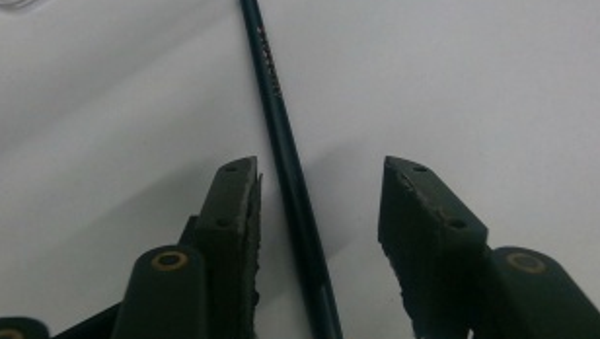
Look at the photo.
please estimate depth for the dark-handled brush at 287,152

12.5 centimeters

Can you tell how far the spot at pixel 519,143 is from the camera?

13.7 centimeters

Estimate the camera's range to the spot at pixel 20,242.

11.6 centimeters

